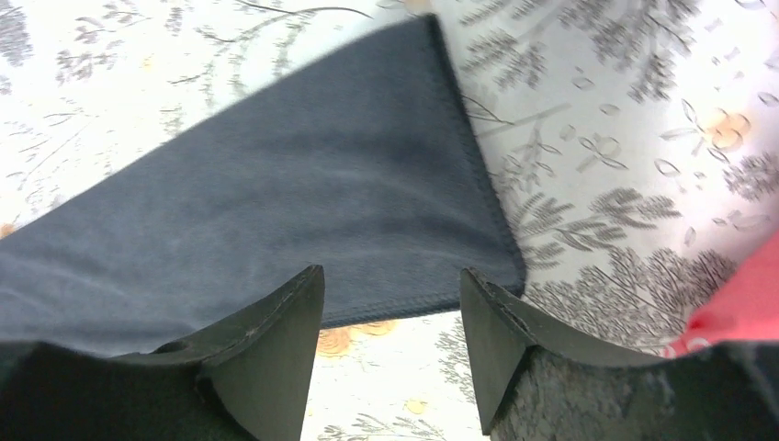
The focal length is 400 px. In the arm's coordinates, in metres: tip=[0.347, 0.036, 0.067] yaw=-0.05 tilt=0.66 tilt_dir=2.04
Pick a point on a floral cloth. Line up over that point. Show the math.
Floral cloth: pixel (620, 89)
Going straight down, the gripper lands at: (437, 220)
Error right in the image ≈ 0.075 m
Error up in the image ≈ 0.065 m
Image right, in the arm's axes = (cos(yaw), sin(yaw)) = (cos(-0.05), sin(-0.05)) = (0.999, -0.050)
Image up, in the arm's axes = (-sin(yaw), cos(yaw)) = (0.050, 0.999)
Move = error right × image right + error up × image up = 0.075 × (0.999, -0.050) + 0.065 × (0.050, 0.999) = (0.078, 0.061) m
Target = tip + move = (0.347, 0.036) + (0.078, 0.061) = (0.425, 0.097) m
Distance to move = √(0.078² + 0.061²) = 0.099 m
Already lined up (within 0.02 m)? 0.099 ≥ 0.02, so no
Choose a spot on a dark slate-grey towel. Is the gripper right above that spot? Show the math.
Dark slate-grey towel: pixel (328, 175)
Going straight down, the gripper lands at: (437, 220)
Error right in the image ≈ -0.064 m
Error up in the image ≈ 0.020 m
Image right, in the arm's axes = (cos(yaw), sin(yaw)) = (cos(-0.05), sin(-0.05)) = (0.999, -0.050)
Image up, in the arm's axes = (-sin(yaw), cos(yaw)) = (0.050, 0.999)
Move = error right × image right + error up × image up = -0.064 × (0.999, -0.050) + 0.020 × (0.050, 0.999) = (-0.063, 0.023) m
Target = tip + move = (0.347, 0.036) + (-0.063, 0.023) = (0.284, 0.059) m
Distance to move = √((-0.063)² + 0.023²) = 0.067 m
Lined up (within 0.02 m)? 0.067 ≥ 0.02, so no
